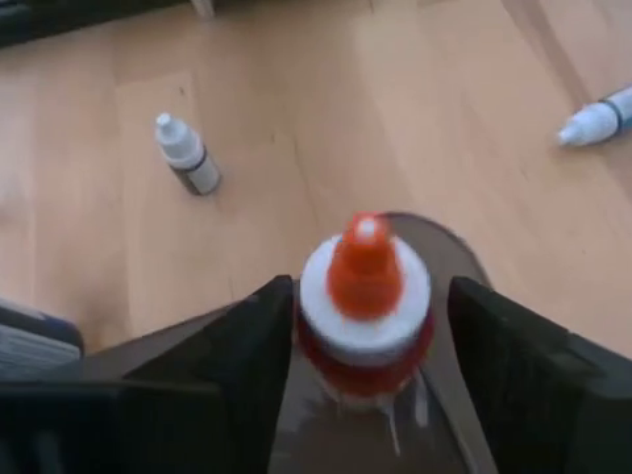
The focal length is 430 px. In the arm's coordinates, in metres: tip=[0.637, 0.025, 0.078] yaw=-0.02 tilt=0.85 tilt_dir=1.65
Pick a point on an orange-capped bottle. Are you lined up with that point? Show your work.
Orange-capped bottle: at (365, 310)
Where the gripper would land if lowered vertically: (372, 309)
Gap right in the picture ≈ -0.001 m
Gap up in the picture ≈ -0.008 m
Picture right, in the arm's axes = (cos(yaw), sin(yaw)) = (cos(-0.02), sin(-0.02)) = (1.000, -0.020)
Picture up, in the arm's axes = (-sin(yaw), cos(yaw)) = (0.020, 1.000)
Move = gap right × picture right + gap up × picture up = -0.001 × (1.000, -0.020) + (-0.008) × (0.020, 1.000) = (-0.001, -0.008) m
Goal = tip + move = (0.637, 0.025) + (-0.001, -0.008) = (0.636, 0.017) m
Length of the move = √((-0.001)² + (-0.008)²) = 0.008 m
Lined up (within 0.02 m)? 0.008 < 0.02, so yes
